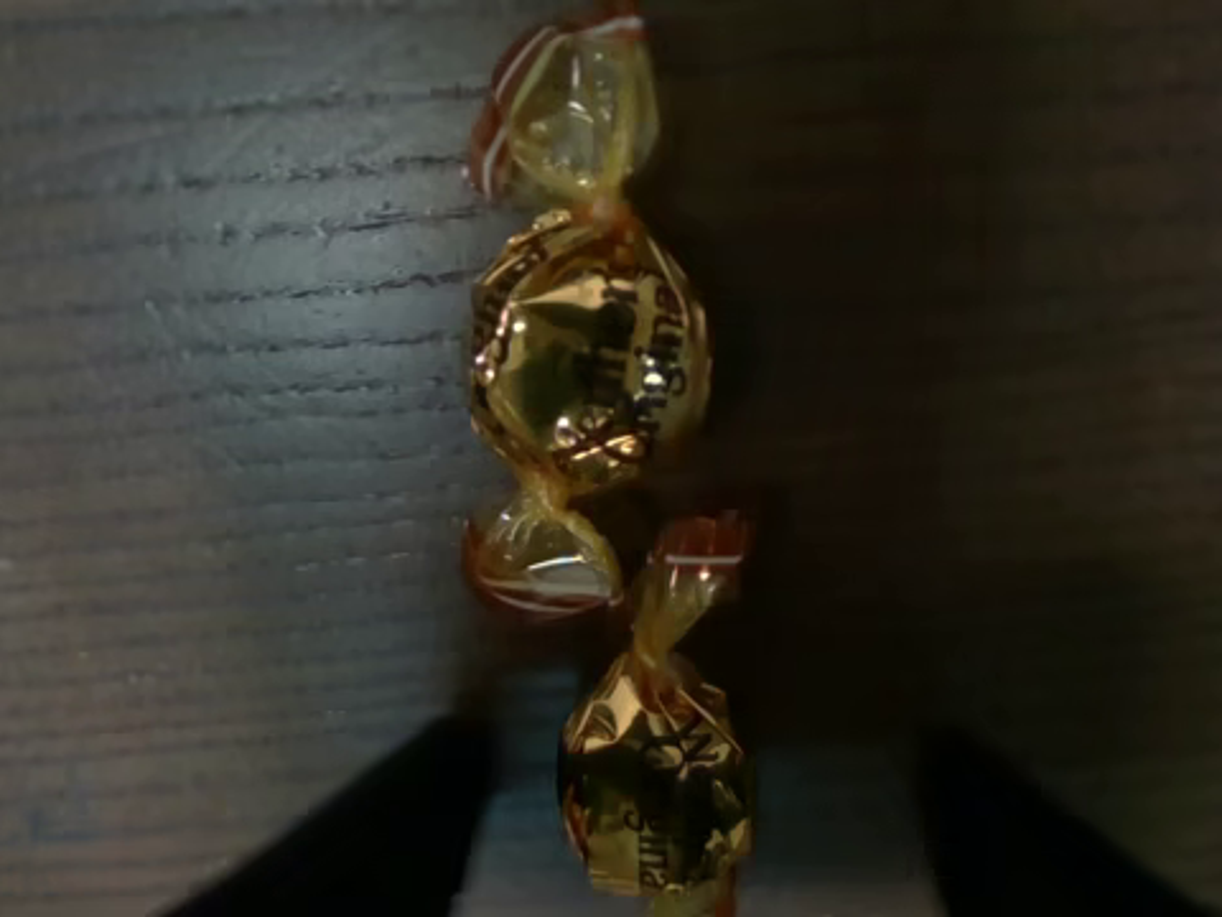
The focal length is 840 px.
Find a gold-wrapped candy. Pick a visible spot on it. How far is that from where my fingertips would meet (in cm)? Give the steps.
Where the fingertips would meet: pixel (713, 723), depth ≈ 9.9 cm
Gold-wrapped candy: pixel (589, 314), depth ≈ 7.1 cm
Forward = object depth − fingertip depth = 7.1 − 9.9 = -2.8 cm
Right of the fingertips ≈ -1.1 cm
Down from the fingertips ≈ -4.4 cm
Total distance = √(forward² + right² + down²) = √((-2.8)² + (-1.1)² + (-4.4)²) = 5.3 cm
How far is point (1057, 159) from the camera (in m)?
0.08
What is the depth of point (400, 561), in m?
0.09
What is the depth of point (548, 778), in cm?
9.7
